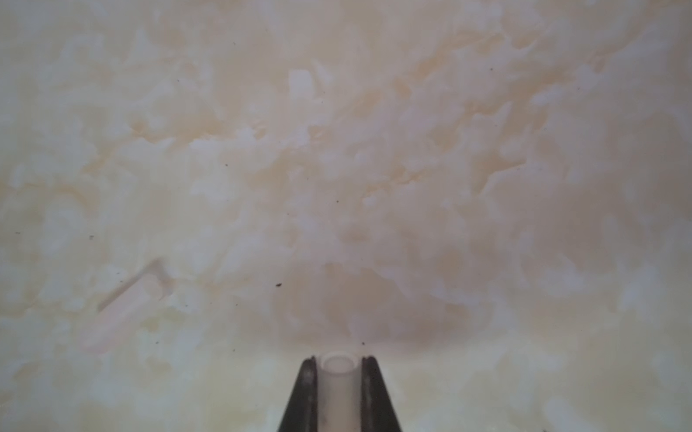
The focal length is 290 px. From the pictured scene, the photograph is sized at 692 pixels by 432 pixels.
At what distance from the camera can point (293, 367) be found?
13.5 centimetres

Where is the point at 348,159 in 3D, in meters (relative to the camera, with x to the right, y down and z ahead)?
(0.001, -0.026, 0.143)

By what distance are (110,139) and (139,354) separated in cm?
10.2

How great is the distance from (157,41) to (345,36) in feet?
0.331

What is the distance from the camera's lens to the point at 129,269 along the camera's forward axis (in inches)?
5.57

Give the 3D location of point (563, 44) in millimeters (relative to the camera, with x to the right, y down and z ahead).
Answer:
(106, -79, 145)

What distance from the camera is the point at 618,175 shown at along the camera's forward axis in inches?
5.47

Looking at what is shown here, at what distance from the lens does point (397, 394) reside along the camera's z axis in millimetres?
133

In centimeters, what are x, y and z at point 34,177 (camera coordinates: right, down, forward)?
(-16.2, -1.9, 14.7)

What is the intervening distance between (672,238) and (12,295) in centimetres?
31.4

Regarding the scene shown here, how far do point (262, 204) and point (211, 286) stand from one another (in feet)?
0.145

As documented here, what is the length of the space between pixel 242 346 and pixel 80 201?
109 millimetres

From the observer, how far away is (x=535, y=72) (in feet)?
0.472

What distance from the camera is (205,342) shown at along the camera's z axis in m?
0.137

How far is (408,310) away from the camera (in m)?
0.136

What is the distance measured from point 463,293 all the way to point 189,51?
17.8 centimetres

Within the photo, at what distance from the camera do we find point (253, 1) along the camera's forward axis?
0.497 ft

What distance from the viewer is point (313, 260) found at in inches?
5.48
